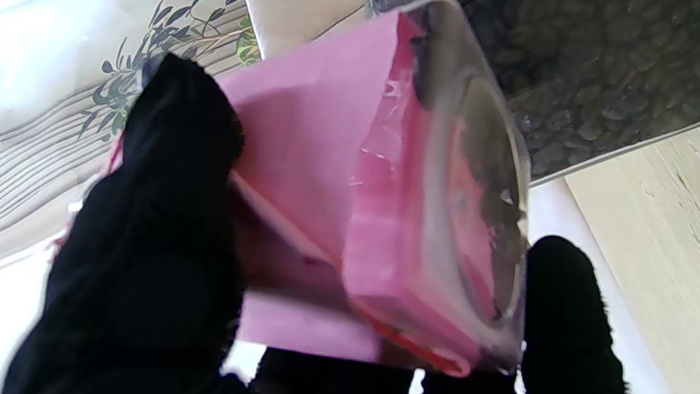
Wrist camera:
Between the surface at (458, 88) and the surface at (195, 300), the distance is 6.0 centimeters.
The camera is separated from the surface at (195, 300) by 5.9 centimeters.
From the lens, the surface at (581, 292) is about 10.7 centimeters away.
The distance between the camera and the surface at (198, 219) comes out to 6.4 centimeters.
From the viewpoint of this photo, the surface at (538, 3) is 15.9 centimeters away.
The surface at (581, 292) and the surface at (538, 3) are 10.7 centimeters apart.
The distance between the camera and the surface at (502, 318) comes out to 9.0 centimeters.
